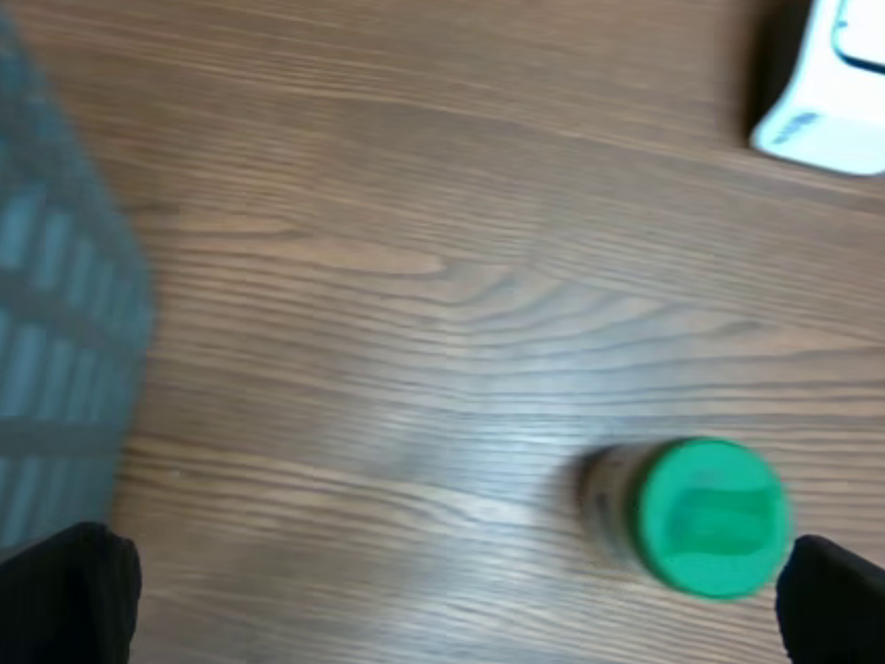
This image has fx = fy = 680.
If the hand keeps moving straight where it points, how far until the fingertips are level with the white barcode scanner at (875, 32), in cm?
About 32 centimetres, forward only.
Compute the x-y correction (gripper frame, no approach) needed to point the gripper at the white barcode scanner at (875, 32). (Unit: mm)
Move 225 millimetres to the right and 55 millimetres up.
